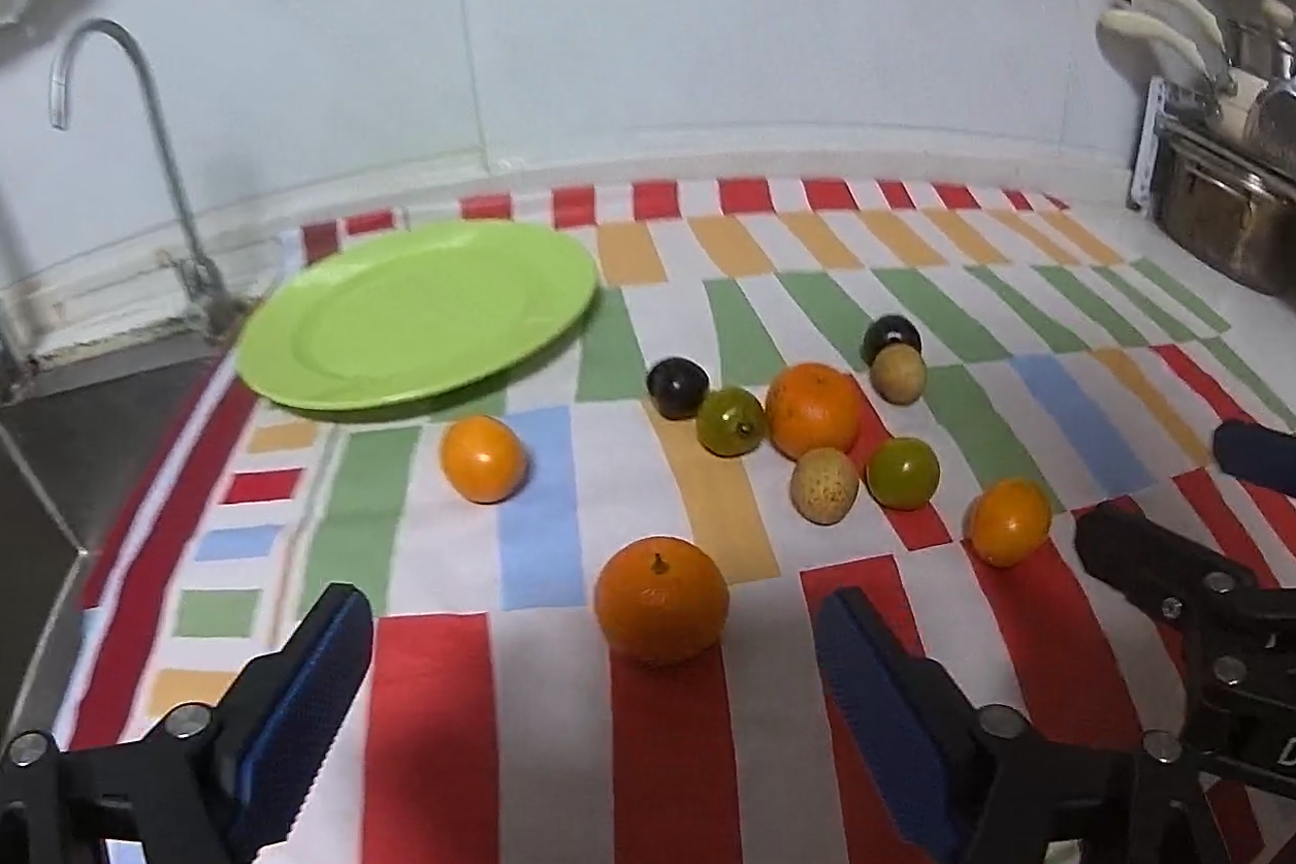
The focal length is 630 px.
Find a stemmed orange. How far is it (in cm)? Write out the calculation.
Pixel: (660, 599)
Edge pixels: (600, 628), (722, 573)
Size in the image = √((722 − 600)² + (628 − 573)²) = 134 px
True size ≈ 3.9 cm
Depth = focal length × true size / size in the image = 630 × 3.9 / 134 = 18.3 cm
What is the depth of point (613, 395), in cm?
29.7
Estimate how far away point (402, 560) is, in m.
0.227
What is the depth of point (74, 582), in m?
0.224
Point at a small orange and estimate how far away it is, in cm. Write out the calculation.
Pixel: (483, 459)
Edge pixels: (450, 423), (514, 495)
Size in the image = √((514 − 450)² + (495 − 423)²) = 96 px
True size ≈ 3.7 cm
Depth = focal length × true size / size in the image = 630 × 3.7 / 96 = 24.3 cm
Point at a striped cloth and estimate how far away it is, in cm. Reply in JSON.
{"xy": [436, 754], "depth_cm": 16.6}
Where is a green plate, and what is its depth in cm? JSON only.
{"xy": [416, 315], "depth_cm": 36.9}
